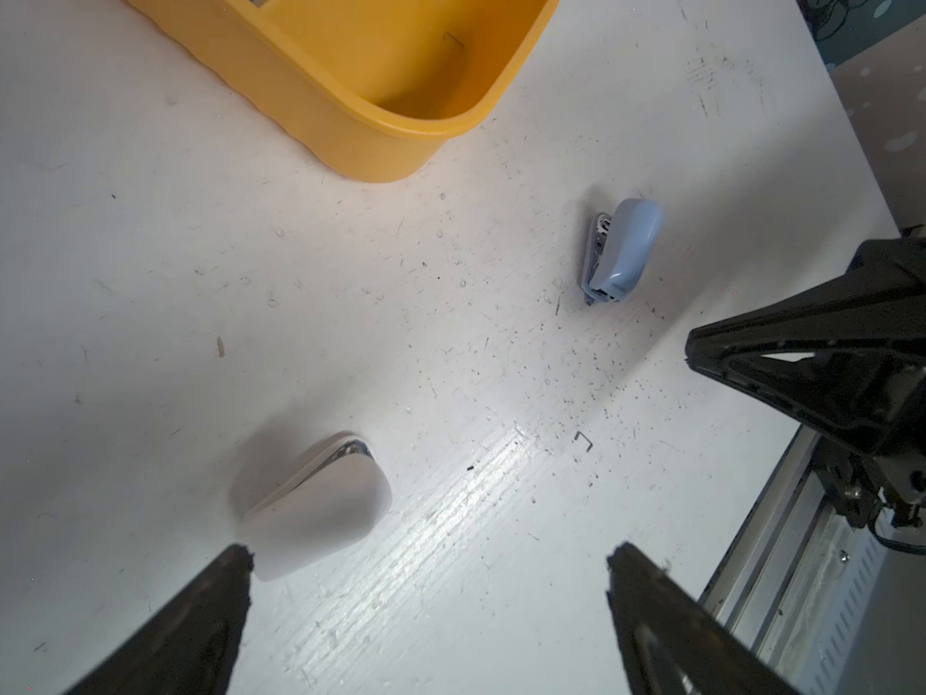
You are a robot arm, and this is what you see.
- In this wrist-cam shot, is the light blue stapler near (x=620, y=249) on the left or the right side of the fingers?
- Right, as far as I can tell.
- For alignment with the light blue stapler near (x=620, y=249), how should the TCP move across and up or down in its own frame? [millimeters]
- Go 116 mm to the right and 28 mm up.
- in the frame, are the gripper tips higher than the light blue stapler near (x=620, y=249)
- No.
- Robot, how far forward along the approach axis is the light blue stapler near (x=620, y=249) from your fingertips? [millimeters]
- Something like 166 mm.
